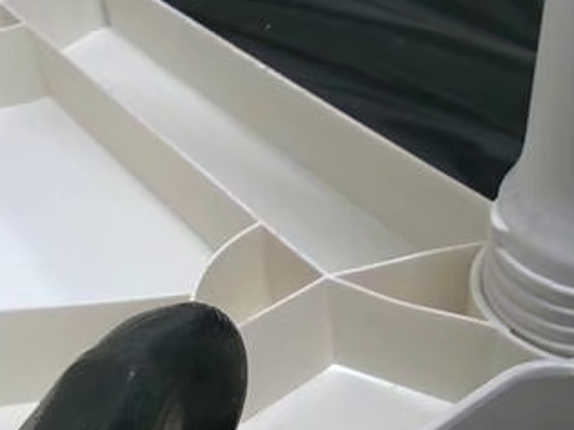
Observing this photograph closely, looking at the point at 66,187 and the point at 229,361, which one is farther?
the point at 66,187

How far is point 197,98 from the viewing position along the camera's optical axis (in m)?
0.316

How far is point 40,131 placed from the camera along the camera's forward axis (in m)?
0.304

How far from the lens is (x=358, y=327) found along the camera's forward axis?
18.0cm

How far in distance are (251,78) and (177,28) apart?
2.28 inches

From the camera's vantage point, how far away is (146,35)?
343mm

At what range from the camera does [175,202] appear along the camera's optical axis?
0.245 metres

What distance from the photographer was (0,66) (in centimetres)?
31.7

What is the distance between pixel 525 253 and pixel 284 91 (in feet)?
0.433

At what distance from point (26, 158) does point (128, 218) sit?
0.205ft

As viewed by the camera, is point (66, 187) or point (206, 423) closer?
point (206, 423)

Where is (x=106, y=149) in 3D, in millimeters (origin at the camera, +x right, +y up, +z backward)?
(-66, 23, -284)

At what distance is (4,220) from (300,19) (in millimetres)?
215

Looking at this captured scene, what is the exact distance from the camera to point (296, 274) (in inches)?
7.51

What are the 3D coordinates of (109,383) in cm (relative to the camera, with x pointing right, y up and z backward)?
(-1.6, -1.6, -7.0)

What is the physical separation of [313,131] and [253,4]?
8.11 inches

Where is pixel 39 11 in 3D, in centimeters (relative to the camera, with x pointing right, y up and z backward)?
(-10.7, 8.8, -34.6)

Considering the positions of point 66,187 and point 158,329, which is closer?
point 158,329

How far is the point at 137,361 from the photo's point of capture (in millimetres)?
75

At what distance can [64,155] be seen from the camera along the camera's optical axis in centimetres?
28.7

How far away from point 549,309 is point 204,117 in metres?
0.187
